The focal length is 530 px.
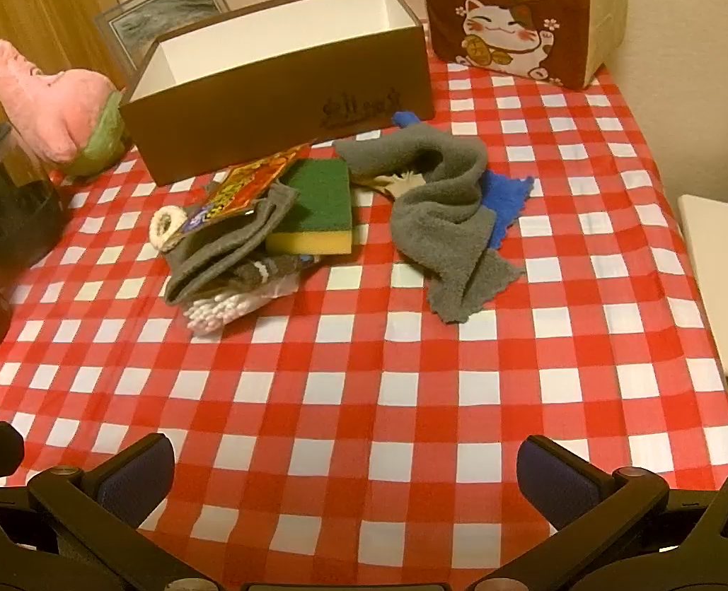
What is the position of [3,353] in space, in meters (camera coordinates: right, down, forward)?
(-0.377, 0.058, 0.459)

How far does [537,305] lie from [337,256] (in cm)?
17.9

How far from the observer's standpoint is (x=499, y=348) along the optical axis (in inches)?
14.49

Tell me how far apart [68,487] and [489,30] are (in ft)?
2.21

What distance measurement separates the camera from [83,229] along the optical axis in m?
0.58

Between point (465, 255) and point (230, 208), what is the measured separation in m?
0.19

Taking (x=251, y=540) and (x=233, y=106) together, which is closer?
(x=251, y=540)

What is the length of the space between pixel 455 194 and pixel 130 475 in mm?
381

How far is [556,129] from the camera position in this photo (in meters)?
0.54

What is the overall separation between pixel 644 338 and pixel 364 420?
0.21m

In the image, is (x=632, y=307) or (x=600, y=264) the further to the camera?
(x=600, y=264)

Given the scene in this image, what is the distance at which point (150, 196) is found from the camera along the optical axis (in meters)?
0.59

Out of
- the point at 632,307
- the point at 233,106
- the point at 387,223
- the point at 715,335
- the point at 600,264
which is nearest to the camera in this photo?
the point at 632,307

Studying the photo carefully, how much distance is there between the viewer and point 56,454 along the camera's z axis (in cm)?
36.5

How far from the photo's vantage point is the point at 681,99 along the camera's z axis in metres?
0.83

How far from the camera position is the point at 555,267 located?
0.41m

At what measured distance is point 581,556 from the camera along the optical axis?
0.06 metres

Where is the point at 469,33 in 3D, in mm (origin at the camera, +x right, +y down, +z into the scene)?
(139, -343, 623)

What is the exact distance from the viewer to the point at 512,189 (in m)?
0.48

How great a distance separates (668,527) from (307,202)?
398mm

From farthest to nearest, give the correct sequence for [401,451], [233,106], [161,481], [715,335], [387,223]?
[715,335], [233,106], [387,223], [401,451], [161,481]

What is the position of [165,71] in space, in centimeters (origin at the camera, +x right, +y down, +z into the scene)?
(-28.8, -33.1, 68.6)
